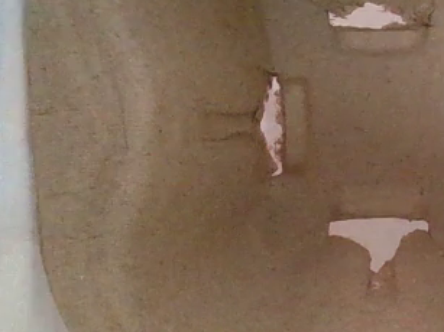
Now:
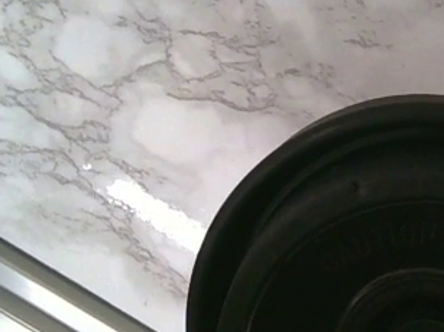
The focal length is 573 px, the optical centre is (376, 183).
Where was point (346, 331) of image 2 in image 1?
moved
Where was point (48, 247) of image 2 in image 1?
out of view
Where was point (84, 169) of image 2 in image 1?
out of view
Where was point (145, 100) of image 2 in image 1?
out of view
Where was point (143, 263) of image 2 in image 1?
out of view
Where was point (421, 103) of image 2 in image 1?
out of view
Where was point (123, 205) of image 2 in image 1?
out of view
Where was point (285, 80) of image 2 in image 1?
out of view
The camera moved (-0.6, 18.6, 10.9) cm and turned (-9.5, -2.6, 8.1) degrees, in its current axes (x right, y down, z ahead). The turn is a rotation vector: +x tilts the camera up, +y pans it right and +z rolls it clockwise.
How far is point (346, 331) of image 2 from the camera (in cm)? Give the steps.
Match in image 1: it moved, so can't triangulate
Depth ≈ 9.4 cm
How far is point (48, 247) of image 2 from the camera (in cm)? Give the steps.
Match in image 1: out of view, so can't triangulate
Depth ≈ 22.1 cm
